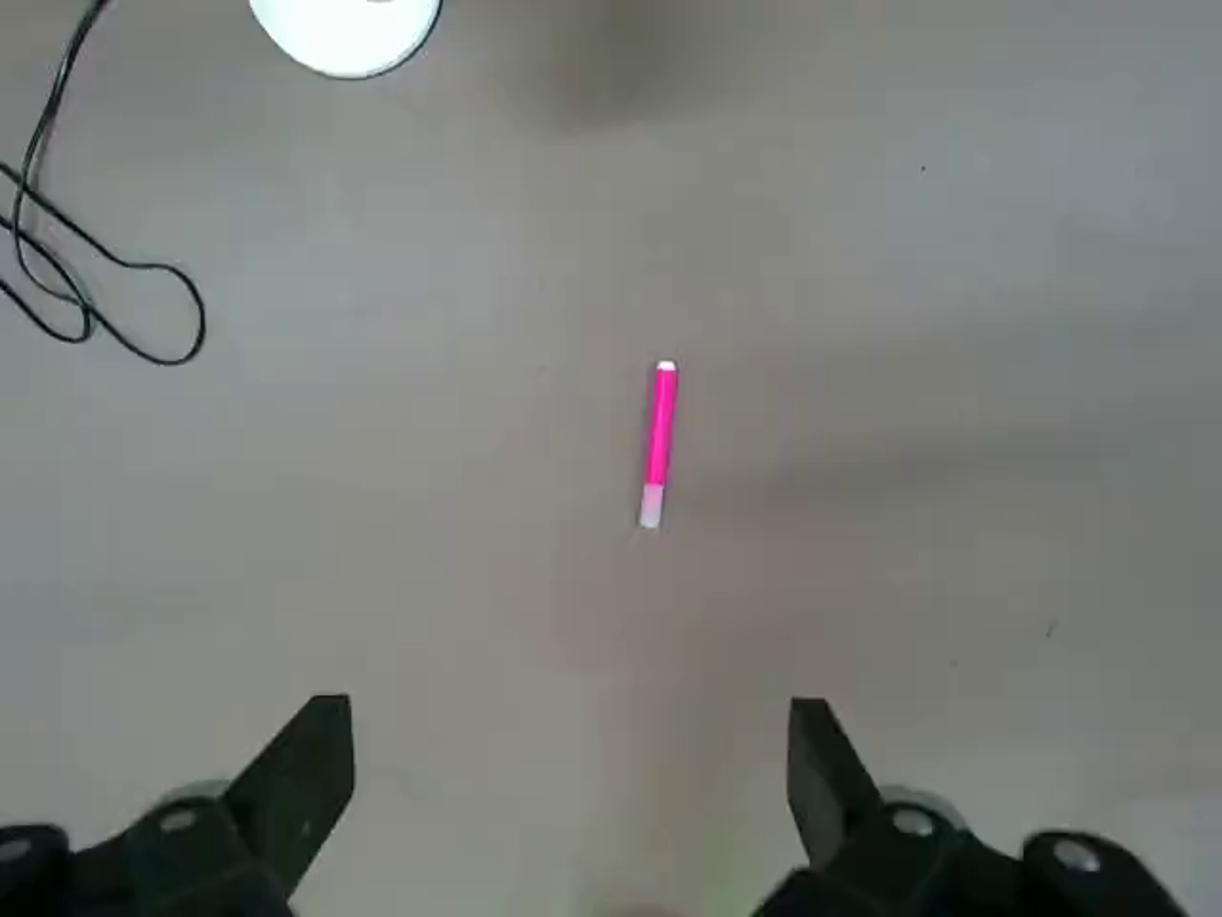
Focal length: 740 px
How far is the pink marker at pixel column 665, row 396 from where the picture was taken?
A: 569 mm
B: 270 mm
A
